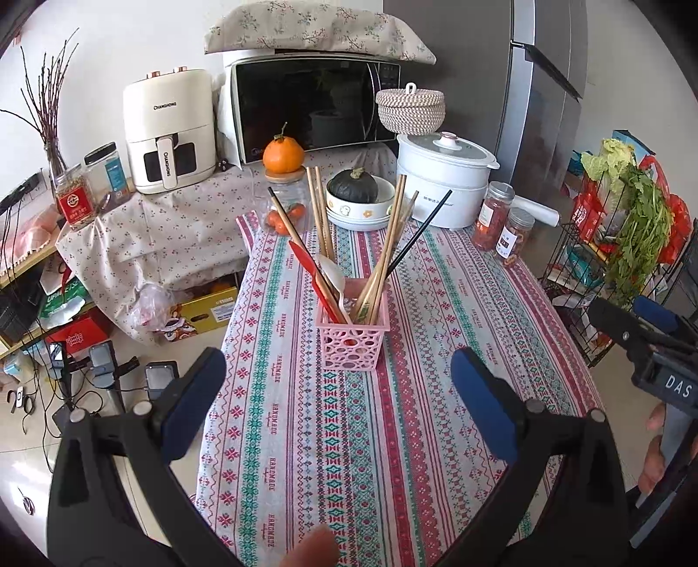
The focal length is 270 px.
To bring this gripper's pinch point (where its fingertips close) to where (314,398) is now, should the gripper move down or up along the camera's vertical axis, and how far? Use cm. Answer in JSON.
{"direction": "down", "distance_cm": 11.8}

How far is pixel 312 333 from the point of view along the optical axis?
379 mm

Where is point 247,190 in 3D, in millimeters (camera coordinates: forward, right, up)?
(634, -228, 213)

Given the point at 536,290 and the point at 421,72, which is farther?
the point at 421,72

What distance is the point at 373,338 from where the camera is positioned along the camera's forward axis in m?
0.283

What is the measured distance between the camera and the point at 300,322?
0.391 meters

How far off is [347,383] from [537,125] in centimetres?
84.0

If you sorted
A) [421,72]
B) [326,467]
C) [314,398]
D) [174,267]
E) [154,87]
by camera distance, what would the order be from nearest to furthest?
[326,467] → [314,398] → [154,87] → [174,267] → [421,72]

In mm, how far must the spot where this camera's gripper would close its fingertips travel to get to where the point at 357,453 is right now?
206

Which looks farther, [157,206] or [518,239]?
[157,206]

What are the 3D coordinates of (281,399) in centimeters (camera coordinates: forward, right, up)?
(30.0, -6.9, -15.4)

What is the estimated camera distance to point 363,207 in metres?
0.505

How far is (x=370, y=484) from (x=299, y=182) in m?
0.509

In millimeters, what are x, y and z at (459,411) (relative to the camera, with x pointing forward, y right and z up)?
(281, 155, -174)

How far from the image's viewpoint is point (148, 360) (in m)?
0.628

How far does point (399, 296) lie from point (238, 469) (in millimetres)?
348

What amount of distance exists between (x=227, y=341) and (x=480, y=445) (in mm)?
372

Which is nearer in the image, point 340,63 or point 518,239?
point 518,239

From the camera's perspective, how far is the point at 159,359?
63.7cm

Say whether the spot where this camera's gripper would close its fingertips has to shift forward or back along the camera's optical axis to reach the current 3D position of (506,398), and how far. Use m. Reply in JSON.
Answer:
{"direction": "back", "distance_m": 0.063}

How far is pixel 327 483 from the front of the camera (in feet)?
0.730

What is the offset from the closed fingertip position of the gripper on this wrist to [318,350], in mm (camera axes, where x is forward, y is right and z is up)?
(228, -26, -69)

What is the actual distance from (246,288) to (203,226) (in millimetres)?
284

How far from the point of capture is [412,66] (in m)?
0.698

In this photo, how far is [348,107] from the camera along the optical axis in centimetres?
59.4

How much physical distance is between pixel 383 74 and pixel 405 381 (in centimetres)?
70.6

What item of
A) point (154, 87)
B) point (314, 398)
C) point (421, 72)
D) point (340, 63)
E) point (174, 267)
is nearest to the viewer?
point (314, 398)
